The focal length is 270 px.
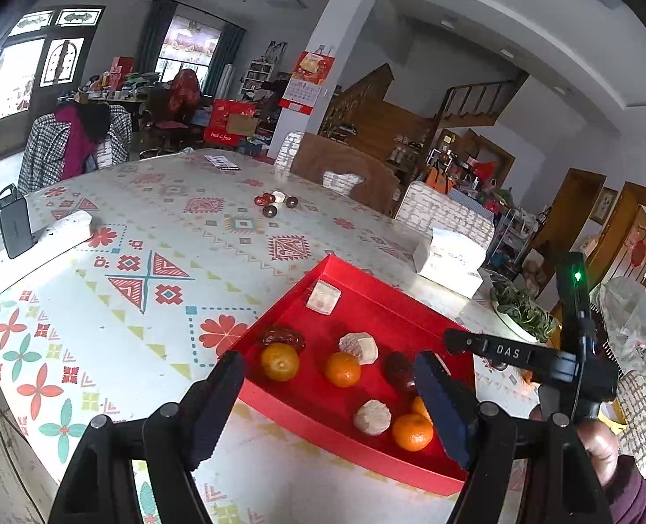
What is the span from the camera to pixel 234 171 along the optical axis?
0.670m

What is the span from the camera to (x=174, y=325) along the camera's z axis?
227mm

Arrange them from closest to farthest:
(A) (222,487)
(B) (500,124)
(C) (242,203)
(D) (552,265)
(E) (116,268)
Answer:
(A) (222,487) → (E) (116,268) → (C) (242,203) → (D) (552,265) → (B) (500,124)

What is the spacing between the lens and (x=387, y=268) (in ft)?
1.600

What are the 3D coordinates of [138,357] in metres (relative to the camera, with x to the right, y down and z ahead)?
(-0.160, 0.078, 0.182)

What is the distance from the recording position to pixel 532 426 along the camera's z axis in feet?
0.182

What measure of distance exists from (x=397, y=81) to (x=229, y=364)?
17.768 feet

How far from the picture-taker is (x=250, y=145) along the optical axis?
2469 millimetres

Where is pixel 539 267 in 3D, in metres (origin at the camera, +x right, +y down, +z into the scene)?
(2.946, 0.010, 2.816)

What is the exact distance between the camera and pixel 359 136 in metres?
3.590

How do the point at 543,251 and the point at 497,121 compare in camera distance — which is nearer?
the point at 543,251

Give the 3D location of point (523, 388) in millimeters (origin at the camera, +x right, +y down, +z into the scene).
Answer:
(327, 199, 315)

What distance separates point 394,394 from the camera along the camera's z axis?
243 millimetres

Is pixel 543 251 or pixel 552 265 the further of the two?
pixel 543 251

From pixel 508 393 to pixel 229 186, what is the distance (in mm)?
660

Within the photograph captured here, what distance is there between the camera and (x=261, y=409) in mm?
182

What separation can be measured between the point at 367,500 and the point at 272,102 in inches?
118.56

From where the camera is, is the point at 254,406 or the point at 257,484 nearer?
the point at 257,484

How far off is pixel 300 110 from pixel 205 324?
262.2cm

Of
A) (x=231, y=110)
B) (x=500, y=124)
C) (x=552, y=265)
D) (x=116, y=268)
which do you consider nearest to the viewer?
(x=116, y=268)

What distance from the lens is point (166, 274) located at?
10.91 inches

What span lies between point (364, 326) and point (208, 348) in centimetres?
18.5

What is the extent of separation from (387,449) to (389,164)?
11.798 feet
